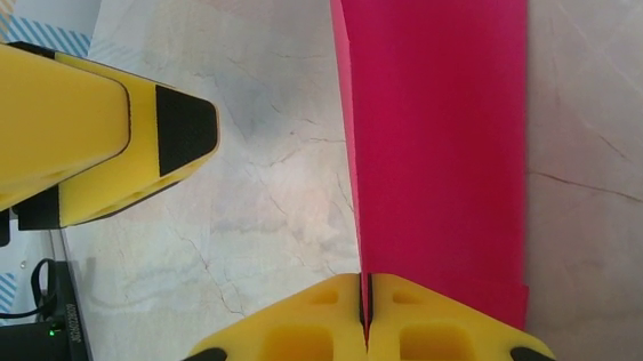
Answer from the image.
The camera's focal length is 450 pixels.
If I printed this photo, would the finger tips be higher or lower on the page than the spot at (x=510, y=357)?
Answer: Higher.
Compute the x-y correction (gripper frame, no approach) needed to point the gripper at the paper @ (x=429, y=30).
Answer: 1.8 cm to the right, 4.1 cm up.
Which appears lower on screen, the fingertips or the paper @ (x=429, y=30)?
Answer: The fingertips.
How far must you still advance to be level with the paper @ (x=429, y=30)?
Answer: ~5.9 cm.
